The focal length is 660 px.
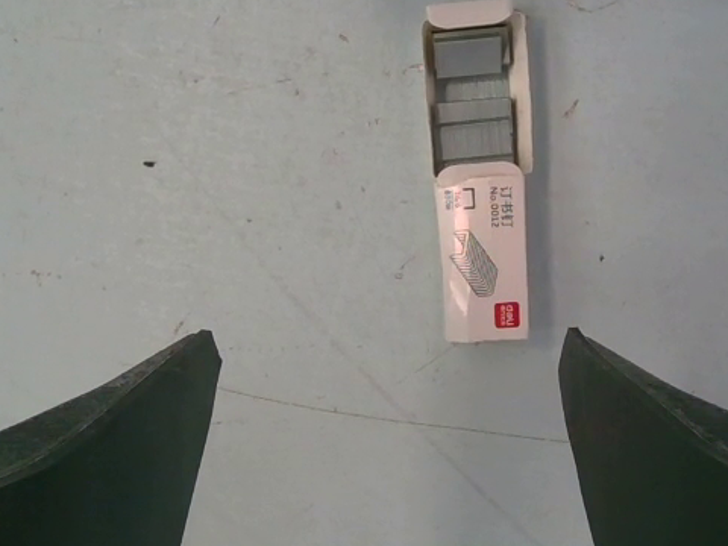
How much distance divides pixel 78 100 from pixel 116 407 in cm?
18.2

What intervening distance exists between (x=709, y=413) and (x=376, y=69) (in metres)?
0.172

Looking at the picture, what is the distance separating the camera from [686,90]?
221 millimetres

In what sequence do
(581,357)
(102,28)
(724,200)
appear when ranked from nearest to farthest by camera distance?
(581,357), (724,200), (102,28)

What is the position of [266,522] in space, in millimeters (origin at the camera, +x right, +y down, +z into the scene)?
(-38, 96, 254)

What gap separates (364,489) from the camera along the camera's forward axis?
0.248 meters

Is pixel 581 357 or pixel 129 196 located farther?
pixel 129 196

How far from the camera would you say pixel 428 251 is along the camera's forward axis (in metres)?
0.237

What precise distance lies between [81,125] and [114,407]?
17.9 cm

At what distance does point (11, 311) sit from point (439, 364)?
166 mm

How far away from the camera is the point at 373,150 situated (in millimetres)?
236

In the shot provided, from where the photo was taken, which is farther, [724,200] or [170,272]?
[170,272]

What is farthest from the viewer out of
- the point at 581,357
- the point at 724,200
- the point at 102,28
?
the point at 102,28

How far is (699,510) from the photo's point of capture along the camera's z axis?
0.081m

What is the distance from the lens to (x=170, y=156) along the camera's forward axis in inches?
9.65

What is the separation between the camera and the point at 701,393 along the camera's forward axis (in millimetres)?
230

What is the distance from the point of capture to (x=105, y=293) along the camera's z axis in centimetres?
25.3

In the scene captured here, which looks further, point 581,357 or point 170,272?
point 170,272

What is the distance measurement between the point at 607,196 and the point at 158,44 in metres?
0.171

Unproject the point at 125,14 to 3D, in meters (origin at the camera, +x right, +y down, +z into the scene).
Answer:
(-0.087, -0.095, 0.242)

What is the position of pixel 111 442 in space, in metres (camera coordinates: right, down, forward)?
(-0.036, 0.024, 0.096)

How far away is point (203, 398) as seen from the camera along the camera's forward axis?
5.64 inches

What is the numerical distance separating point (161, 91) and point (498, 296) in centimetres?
14.3
